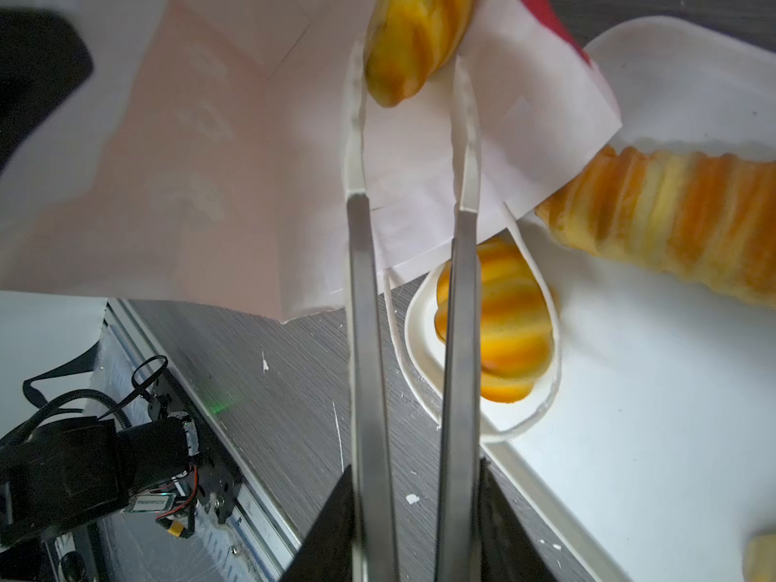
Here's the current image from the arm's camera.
Q1. For lining up with the croissant, which lateral direction is correct for the gripper?
A1. right

Q2. Will a move to the left bring the gripper farther from the long ridged loaf?
A2. yes

Q3. Can you tell me whether the gripper should move up or down in the image to get away from the long ridged loaf?
A3. down

